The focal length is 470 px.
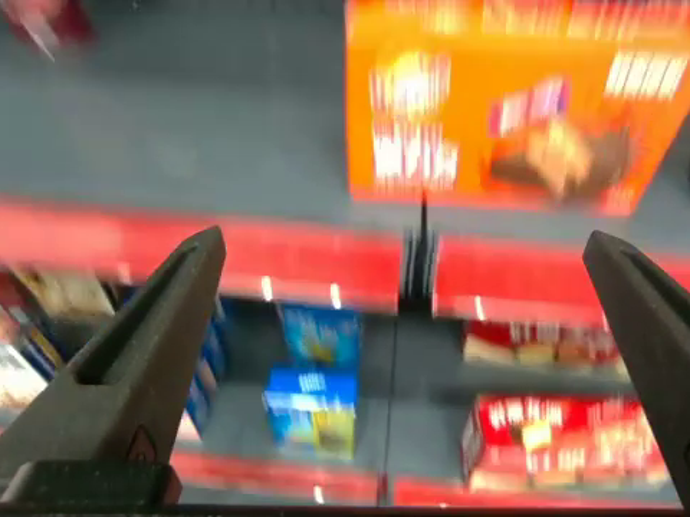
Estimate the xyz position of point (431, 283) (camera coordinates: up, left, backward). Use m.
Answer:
(-0.013, -0.045, -0.237)

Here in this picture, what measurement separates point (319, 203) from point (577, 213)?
0.444 ft

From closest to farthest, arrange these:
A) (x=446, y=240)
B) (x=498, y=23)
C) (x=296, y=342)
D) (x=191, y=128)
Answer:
(x=498, y=23), (x=446, y=240), (x=191, y=128), (x=296, y=342)

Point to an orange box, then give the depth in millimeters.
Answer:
(521, 108), 208 millimeters

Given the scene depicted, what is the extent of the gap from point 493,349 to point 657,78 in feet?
1.398

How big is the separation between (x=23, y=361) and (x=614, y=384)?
0.646m

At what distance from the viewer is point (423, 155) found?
23.0 cm

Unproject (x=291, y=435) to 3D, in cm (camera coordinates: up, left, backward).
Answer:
(-18.0, 5.3, -48.3)

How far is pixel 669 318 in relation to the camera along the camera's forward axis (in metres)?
0.086

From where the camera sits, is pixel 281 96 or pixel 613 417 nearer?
pixel 281 96

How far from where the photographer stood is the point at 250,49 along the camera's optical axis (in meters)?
0.365

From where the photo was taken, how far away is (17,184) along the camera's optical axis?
255 mm

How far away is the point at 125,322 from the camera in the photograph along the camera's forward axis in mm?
89

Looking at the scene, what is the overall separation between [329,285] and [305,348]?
320 millimetres

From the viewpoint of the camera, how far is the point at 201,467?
0.524 metres

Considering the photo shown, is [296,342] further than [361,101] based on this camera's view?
Yes

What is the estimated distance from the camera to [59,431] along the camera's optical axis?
0.069m

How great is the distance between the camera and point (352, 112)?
0.217 m
